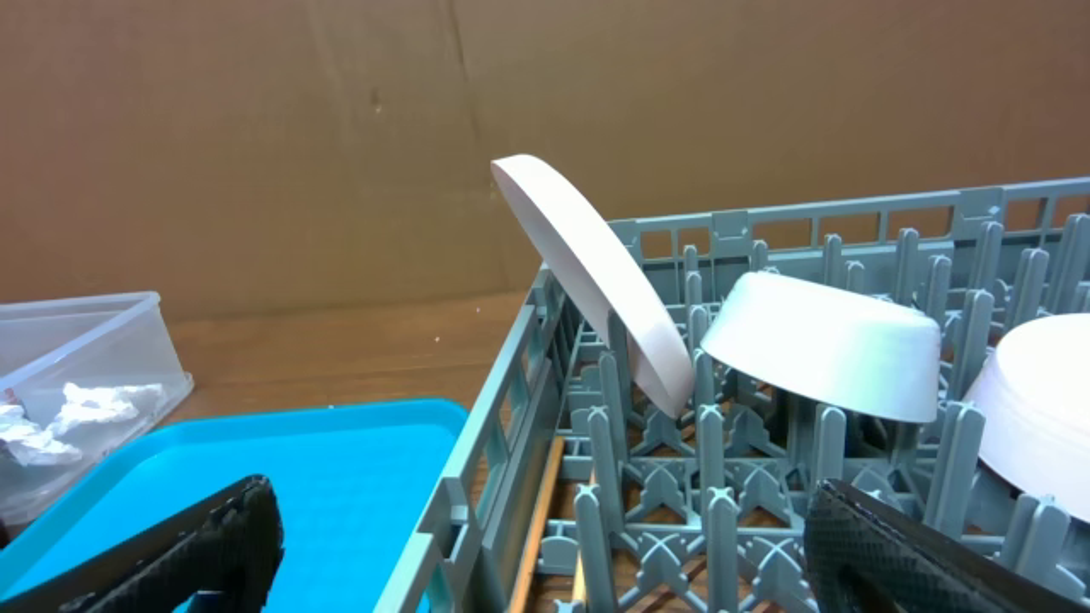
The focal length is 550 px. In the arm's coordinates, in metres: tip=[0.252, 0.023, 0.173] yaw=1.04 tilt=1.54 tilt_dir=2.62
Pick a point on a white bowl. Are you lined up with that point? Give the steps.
White bowl: at (830, 343)
Spot straight below the gripper: below the picture
Error right in the picture ≈ 0.120 m
Error up in the picture ≈ 0.147 m
Picture right, in the arm's axes = (cos(yaw), sin(yaw)) = (cos(1.04), sin(1.04)) = (0.506, 0.862)
Picture up, in the arm's axes = (-sin(yaw), cos(yaw)) = (-0.862, 0.506)
Move = error right × picture right + error up × picture up = 0.120 × (0.506, 0.862) + 0.147 × (-0.862, 0.506) = (-0.066, 0.178) m
Goal = tip + move = (0.252, 0.023) + (-0.066, 0.178) = (0.186, 0.201) m
Length of the move = √((-0.066)² + 0.178²) = 0.190 m
Lined up (within 0.02 m)? 0.190 ≥ 0.02, so no
